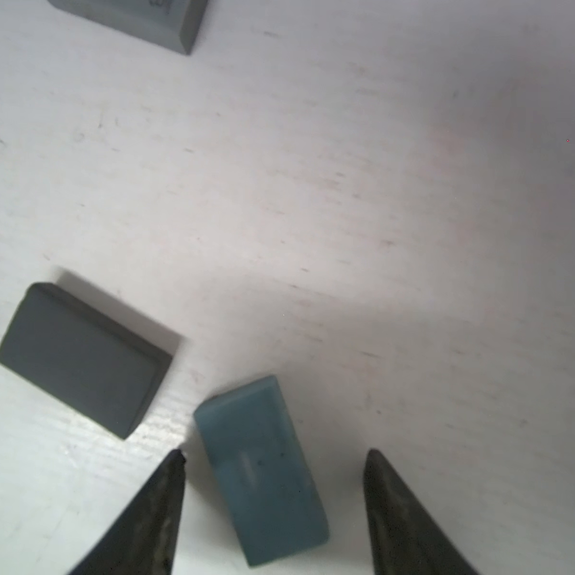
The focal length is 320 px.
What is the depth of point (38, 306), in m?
0.090
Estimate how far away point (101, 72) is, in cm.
9.5
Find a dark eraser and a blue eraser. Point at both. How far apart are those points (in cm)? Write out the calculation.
Dark eraser: at (68, 348), depth ≈ 9.1 cm
Blue eraser: at (263, 476), depth ≈ 9.0 cm
Gap across the image ≈ 6.4 cm
Depth gap = 9.1 − 9.0 = 0.1 cm
Distance = √(gap across the image² + depth gap²) = √(6.4² + 0.1²) = 6.4 cm
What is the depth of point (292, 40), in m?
0.092
